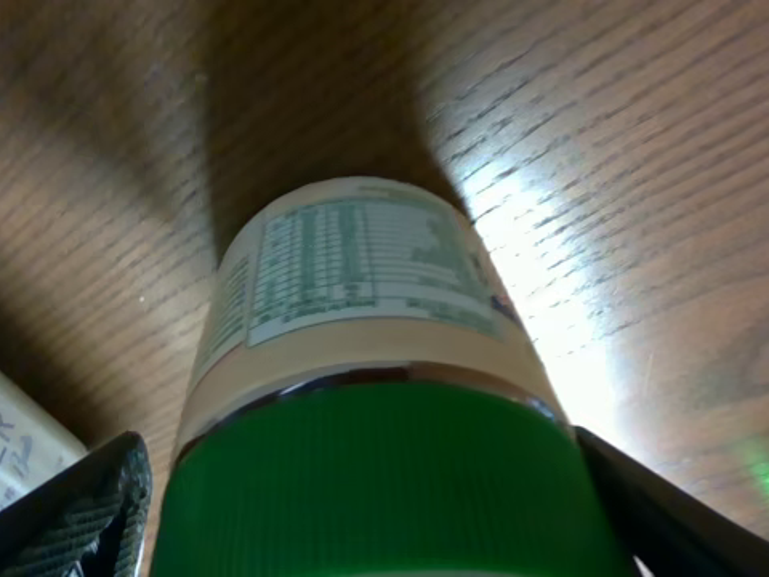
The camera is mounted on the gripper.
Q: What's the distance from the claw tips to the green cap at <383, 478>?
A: 4.1 cm.
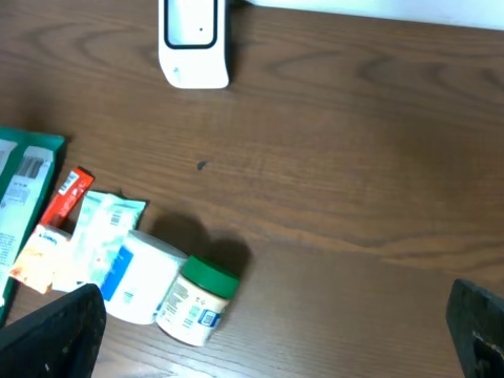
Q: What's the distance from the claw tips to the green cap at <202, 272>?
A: 29.3 cm.
